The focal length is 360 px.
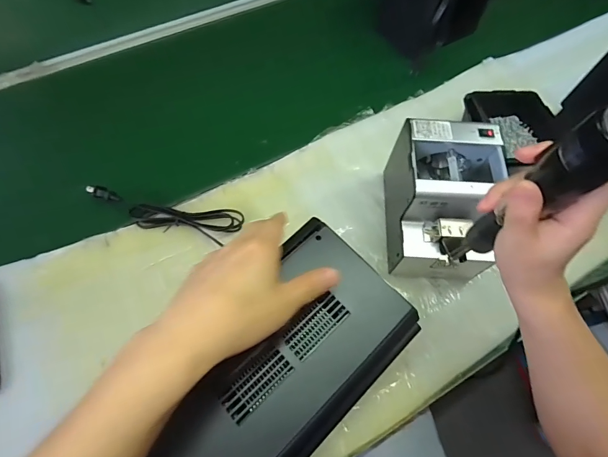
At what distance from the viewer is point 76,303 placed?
19.68 inches

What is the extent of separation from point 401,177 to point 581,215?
11.30 inches

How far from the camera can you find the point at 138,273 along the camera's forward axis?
0.526 metres

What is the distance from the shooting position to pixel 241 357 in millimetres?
282

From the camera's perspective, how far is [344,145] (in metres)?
0.625

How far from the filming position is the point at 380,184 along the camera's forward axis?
1.959 feet

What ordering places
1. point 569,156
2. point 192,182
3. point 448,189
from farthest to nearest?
1. point 192,182
2. point 448,189
3. point 569,156

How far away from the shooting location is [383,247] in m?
0.546

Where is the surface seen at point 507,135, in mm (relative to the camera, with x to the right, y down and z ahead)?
(340, -155, 594)

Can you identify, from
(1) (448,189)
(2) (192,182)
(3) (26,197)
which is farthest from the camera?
(2) (192,182)

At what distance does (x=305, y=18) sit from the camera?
2.498ft

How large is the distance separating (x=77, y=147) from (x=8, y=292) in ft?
0.872

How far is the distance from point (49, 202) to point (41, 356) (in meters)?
0.236

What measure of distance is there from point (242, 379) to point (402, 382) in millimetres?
267

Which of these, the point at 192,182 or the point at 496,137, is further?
the point at 192,182

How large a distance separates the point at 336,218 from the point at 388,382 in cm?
24.9

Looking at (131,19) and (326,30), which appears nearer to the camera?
(326,30)

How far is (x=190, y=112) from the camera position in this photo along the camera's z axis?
773 millimetres

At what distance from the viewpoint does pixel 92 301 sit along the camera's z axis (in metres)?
0.505

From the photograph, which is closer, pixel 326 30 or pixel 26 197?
pixel 26 197

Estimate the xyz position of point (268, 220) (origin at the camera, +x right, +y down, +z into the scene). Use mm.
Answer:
(-31, -7, 306)

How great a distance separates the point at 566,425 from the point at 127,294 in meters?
0.547

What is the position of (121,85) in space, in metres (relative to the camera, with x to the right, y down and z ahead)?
(-0.351, -0.276, 0.686)
